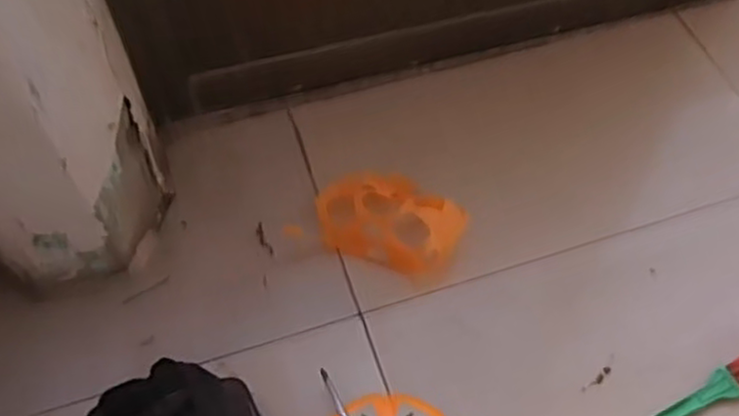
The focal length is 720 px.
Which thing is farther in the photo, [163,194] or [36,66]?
[163,194]

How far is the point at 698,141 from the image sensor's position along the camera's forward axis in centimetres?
91.8

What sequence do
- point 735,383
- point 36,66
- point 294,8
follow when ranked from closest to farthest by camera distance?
1. point 36,66
2. point 735,383
3. point 294,8

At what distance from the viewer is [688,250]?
2.710 ft

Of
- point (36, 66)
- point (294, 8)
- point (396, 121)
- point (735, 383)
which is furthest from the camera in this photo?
point (396, 121)

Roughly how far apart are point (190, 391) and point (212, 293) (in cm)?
17.0

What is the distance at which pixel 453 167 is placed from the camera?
0.888m

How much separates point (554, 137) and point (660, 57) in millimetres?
218

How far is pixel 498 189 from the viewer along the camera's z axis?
0.863 meters

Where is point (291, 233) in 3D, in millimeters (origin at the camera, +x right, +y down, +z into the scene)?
(-89, 30, 830)

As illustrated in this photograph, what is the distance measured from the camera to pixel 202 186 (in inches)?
34.27

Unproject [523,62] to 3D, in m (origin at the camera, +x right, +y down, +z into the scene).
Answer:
(0.212, -0.200, 0.986)

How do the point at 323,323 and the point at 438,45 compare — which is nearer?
the point at 323,323

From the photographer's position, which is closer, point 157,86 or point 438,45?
point 157,86

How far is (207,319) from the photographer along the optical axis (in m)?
0.780

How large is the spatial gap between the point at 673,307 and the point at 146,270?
1.941ft

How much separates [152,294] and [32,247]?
13.5 centimetres

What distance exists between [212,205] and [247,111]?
0.143 meters

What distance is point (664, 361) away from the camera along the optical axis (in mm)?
761

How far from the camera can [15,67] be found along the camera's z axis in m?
0.542

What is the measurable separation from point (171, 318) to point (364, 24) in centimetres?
41.1

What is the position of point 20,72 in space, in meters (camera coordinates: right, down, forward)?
(-0.261, -0.101, 0.548)

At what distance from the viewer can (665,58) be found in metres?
0.985
